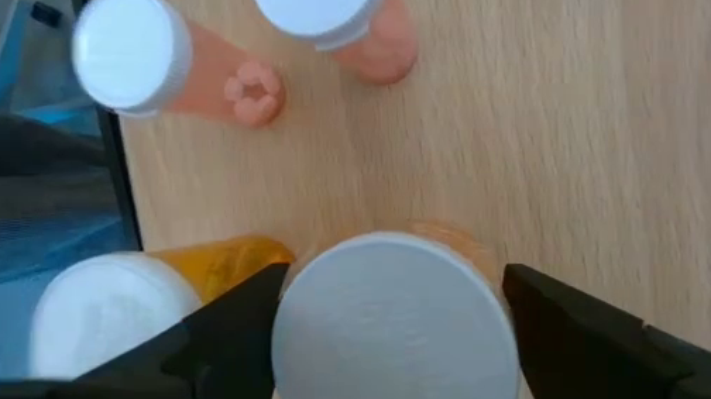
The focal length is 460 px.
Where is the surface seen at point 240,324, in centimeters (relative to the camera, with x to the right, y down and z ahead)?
(-1.8, 2.0, 7.2)

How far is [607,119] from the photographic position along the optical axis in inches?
5.11

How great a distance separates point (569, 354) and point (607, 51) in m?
0.09

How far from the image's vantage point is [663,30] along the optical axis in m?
0.12

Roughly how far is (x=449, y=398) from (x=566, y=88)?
0.315 feet

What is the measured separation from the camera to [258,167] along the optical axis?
0.16 meters

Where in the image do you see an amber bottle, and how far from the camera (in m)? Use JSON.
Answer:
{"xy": [141, 308], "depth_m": 0.100}

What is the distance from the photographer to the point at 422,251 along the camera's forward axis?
80 millimetres

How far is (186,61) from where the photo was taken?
101 millimetres

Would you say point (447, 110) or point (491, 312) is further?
point (447, 110)

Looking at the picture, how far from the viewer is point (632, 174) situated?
12.9 cm

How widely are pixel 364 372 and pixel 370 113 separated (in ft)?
0.29

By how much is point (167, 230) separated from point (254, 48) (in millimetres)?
75

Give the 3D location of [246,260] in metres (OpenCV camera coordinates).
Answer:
(-0.033, 0.018, 0.137)

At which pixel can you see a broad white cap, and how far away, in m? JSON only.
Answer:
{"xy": [395, 343], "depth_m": 0.082}

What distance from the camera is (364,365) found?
83 millimetres

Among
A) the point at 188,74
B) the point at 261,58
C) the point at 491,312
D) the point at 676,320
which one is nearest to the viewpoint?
the point at 491,312

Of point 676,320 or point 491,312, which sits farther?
point 676,320

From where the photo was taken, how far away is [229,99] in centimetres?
12.8
